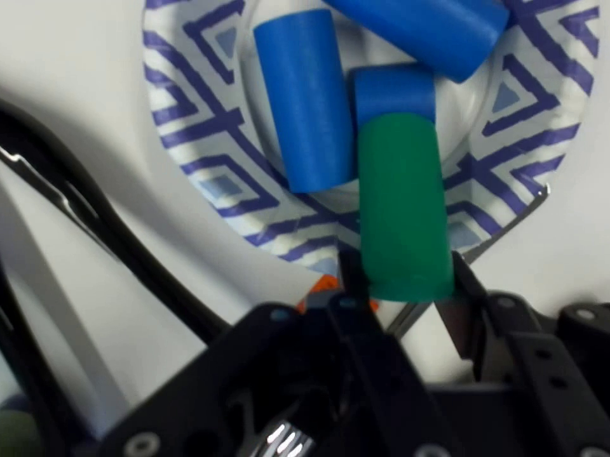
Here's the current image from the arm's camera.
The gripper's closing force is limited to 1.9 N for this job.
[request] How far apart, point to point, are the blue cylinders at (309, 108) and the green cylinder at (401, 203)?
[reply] 47 mm.
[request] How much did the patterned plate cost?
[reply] I can't tell the plate's price from the photo.
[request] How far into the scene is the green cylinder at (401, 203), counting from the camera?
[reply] 152 mm.
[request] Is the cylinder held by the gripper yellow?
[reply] No, the cylinder held by the gripper is green.
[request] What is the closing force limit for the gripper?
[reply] The gripper's closing force limit is 1.9 N.
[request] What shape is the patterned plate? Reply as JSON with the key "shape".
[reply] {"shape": "round"}
